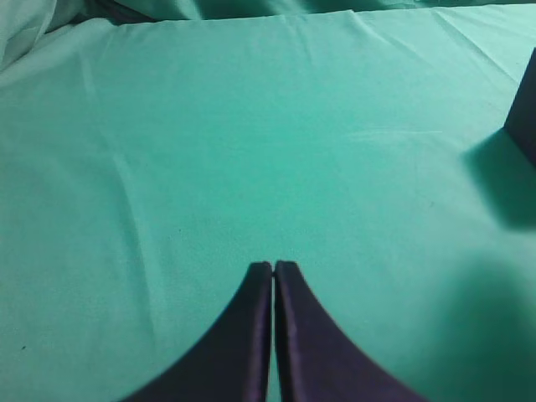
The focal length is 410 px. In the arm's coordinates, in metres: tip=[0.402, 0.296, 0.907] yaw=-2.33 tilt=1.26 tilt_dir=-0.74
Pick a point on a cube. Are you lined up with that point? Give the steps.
Cube: at (526, 110)
Spot straight below the gripper: below the image
Error right in the image ≈ 0.208 m
Error up in the image ≈ 0.239 m
Image right, in the arm's axes = (cos(yaw), sin(yaw)) = (cos(-2.33), sin(-2.33)) = (-0.688, -0.725)
Image up, in the arm's axes = (-sin(yaw), cos(yaw)) = (0.725, -0.688)
Move = error right × image right + error up × image up = 0.208 × (-0.688, -0.725) + 0.239 × (0.725, -0.688) = (0.030, -0.315) m
New position = tip + move = (0.402, 0.296) + (0.030, -0.315) = (0.432, -0.019) m
Distance to move = √(0.030² + (-0.315)²) = 0.316 m
Lined up (within 0.02 m)? 0.316 ≥ 0.02, so no
